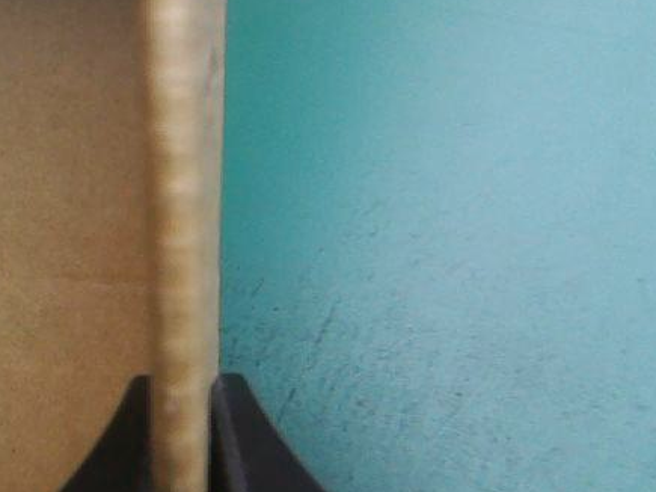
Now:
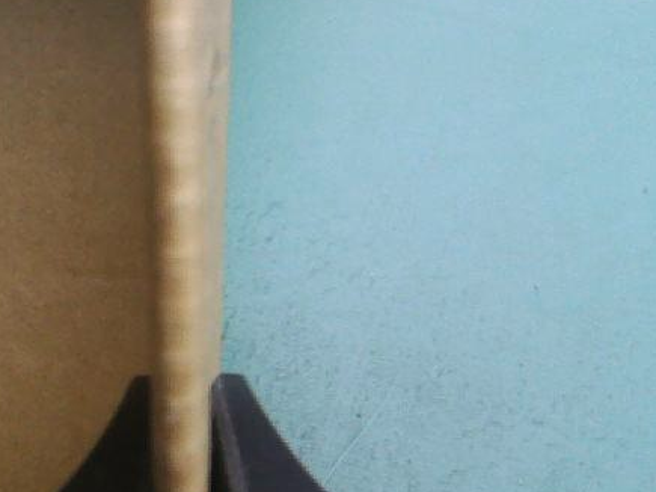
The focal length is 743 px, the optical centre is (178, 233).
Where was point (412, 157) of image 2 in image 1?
[516, 158]
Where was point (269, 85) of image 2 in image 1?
[376, 97]
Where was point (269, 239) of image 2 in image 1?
[374, 234]
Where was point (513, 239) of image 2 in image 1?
[619, 232]
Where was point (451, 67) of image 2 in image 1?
[557, 73]
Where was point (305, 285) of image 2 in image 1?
[408, 276]
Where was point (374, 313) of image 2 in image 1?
[476, 301]
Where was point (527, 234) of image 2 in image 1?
[634, 228]
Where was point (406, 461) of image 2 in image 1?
[505, 438]
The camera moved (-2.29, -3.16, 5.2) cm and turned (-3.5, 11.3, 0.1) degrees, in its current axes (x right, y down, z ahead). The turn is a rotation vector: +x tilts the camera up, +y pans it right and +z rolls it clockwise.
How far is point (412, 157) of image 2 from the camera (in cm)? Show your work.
Same point in image 1: (516, 158)
Lens distortion: small
Corrected for the turn = (516, 158) rotated by (3.5, -11.3, -0.1) degrees = (353, 118)
Disparity in x = 353 - 412 = -59 px
Pixels from centre = 353 - 178 = 175 px
Depth = (focal length * move right - pixels from centre * move ahead) / disparity = (743 * (-2.29) - 175 * 5.2) / (-59) = (-1701.47 - 910) / (-59) = -2611.47 / (-59) = 44.3 cm
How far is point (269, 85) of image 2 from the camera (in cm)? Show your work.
Same point in image 1: (376, 97)
Lens distortion: small
Corrected for the turn = (376, 97) rotated by (3.5, -11.3, -0.1) degrees = (226, 54)
Disparity in x = 226 - 269 = -43 px
Pixels from centre = 226 - 178 = 48 px
Depth = (focal length * move right - pixels from centre * move ahead) / disparity = (743 * (-2.29) - 48 * 5.2) / (-43) = (-1701.47 - 249.6) / (-43) = -1951.07 / (-43) = 45.4 cm
